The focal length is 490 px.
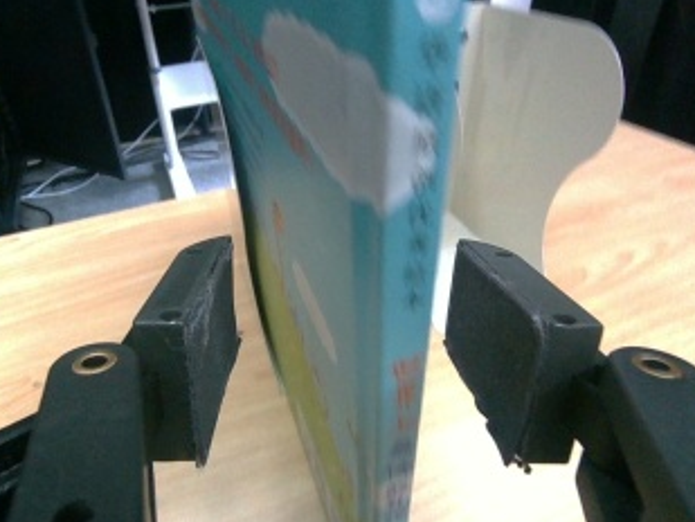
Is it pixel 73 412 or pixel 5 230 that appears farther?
pixel 5 230

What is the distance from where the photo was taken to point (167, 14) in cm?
180.9

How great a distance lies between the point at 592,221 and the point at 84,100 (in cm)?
151.1

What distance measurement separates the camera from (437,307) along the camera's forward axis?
0.35m

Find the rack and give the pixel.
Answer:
(531, 136)

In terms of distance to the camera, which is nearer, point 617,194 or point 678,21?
point 617,194

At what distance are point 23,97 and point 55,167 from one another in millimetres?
354

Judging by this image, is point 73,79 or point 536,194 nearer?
point 536,194

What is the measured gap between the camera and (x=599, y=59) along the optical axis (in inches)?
10.81

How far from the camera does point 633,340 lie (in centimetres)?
32.7

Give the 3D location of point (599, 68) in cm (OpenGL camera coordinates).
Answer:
(13.4, 10.3, -27.6)

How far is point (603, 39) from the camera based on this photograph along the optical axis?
10.59 inches

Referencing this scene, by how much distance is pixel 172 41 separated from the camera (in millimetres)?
1869

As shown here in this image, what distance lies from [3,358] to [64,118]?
1.53 meters

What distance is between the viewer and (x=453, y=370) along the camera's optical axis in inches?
11.89

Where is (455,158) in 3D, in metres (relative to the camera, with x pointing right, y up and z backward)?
(0.089, 0.086, -0.422)

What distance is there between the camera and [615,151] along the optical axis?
0.56 metres

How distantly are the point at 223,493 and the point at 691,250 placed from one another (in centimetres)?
39.2
